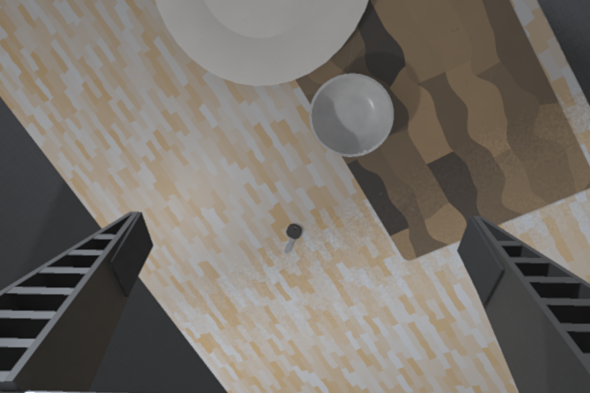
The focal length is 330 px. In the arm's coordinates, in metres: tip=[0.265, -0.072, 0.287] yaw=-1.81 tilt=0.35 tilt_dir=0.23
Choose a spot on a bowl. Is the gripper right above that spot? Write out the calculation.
Bowl: at (351, 115)
Spot straight below the gripper: (345, 111)
Offset right in the image ≈ 0.008 m
Offset up in the image ≈ -0.004 m
Image right, in the arm's axes = (cos(yaw), sin(yaw)) = (cos(-1.81), sin(-1.81)) = (-0.237, -0.972)
Image up, in the arm's axes = (-sin(yaw), cos(yaw)) = (0.972, -0.237)
Move = offset right × image right + offset up × image up = 0.008 × (-0.237, -0.972) + (-0.004) × (0.972, -0.237) = (-0.006, -0.007) m
Goal = tip + move = (0.265, -0.072) + (-0.006, -0.007) = (0.259, -0.079) m
Distance to move = √((-0.006)² + (-0.007)²) = 0.009 m
Lined up (within 0.02 m)? 0.009 < 0.02, so yes
